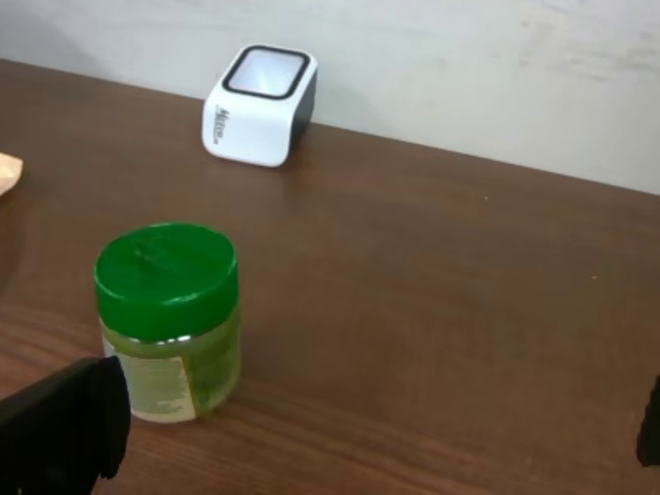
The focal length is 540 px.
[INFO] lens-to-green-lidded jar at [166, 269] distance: 25.5 centimeters
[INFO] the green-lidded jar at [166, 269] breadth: 6.1 centimeters
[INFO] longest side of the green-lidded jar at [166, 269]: 10.0 centimeters
